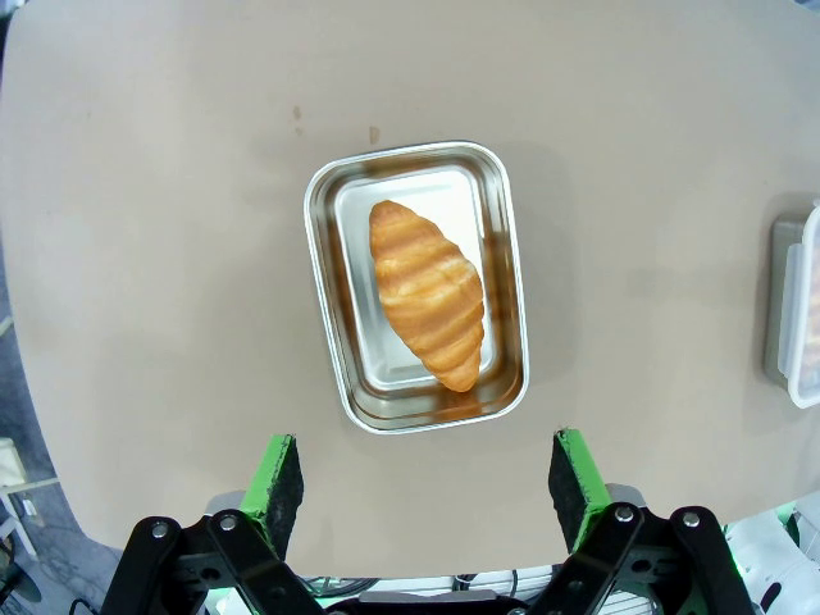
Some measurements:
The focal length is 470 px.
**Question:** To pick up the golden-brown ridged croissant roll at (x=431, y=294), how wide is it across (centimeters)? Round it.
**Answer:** about 6 cm

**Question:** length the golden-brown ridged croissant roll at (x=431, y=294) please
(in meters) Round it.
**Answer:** about 0.12 m

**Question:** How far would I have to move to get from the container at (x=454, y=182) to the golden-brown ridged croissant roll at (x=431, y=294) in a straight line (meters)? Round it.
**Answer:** about 0.09 m

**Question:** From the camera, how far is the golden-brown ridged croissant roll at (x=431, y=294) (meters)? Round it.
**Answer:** about 0.30 m

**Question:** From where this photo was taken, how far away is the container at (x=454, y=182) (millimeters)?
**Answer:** about 320 mm

